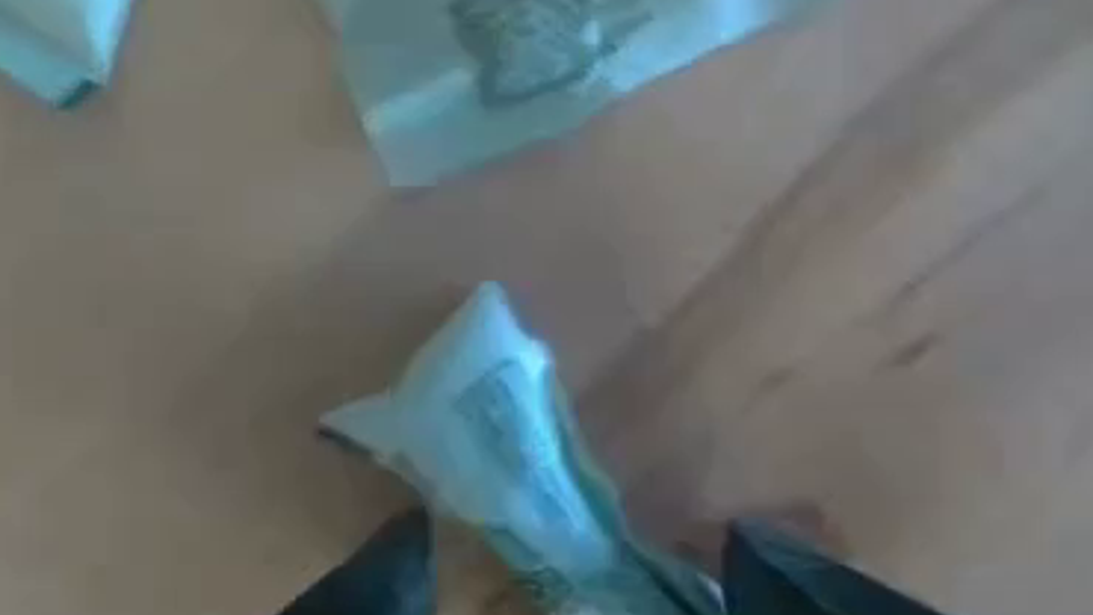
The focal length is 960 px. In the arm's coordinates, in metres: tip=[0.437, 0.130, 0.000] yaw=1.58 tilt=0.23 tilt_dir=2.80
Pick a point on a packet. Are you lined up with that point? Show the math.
Packet: pixel (545, 521)
Where the gripper would land: (591, 554)
Gap right in the picture ≈ -0.007 m
Gap up in the picture ≈ 0.006 m
Picture right, in the arm's axes = (cos(yaw), sin(yaw)) = (cos(1.58), sin(1.58)) = (-0.009, 1.000)
Picture up, in the arm's axes = (-sin(yaw), cos(yaw)) = (-1.000, -0.009)
Move = gap right × picture right + gap up × picture up = -0.007 × (-0.009, 1.000) + 0.006 × (-1.000, -0.009) = (-0.006, -0.007) m
Target = tip + move = (0.437, 0.130) + (-0.006, -0.007) = (0.431, 0.123) m
Distance to move = √((-0.006)² + (-0.007)²) = 0.009 m
Lined up (within 0.02 m)? 0.009 < 0.02, so yes
